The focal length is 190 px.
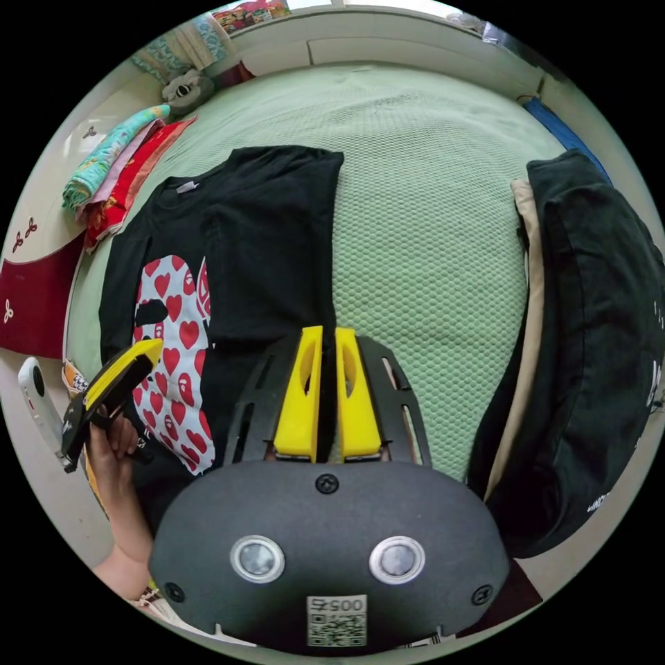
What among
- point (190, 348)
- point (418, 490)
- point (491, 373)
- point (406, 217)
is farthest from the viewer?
point (190, 348)

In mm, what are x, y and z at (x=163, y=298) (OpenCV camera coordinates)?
(-259, -58, 219)

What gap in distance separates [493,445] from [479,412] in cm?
3.6

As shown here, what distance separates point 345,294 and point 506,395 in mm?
187

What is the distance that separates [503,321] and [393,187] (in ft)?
0.64

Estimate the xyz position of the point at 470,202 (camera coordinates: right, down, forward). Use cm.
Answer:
(16.5, -16.3, 16.7)

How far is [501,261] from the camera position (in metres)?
0.16

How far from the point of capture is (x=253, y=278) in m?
0.20

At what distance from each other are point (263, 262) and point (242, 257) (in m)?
0.03

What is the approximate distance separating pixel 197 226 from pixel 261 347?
0.22m

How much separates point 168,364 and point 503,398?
1.319 ft

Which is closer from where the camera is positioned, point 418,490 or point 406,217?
point 418,490

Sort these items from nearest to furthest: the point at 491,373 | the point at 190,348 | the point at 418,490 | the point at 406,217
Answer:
the point at 418,490, the point at 491,373, the point at 406,217, the point at 190,348

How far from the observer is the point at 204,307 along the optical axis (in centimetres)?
20.9

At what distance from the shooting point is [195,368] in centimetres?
20.3

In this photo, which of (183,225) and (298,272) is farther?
(183,225)

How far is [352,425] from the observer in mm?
68

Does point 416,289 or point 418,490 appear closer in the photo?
point 418,490

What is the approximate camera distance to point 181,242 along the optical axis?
21.9 centimetres

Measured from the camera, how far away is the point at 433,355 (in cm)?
16.6

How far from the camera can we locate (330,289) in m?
0.18

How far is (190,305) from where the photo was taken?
0.693 ft

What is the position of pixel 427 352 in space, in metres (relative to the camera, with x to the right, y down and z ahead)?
(0.085, 0.014, 0.168)
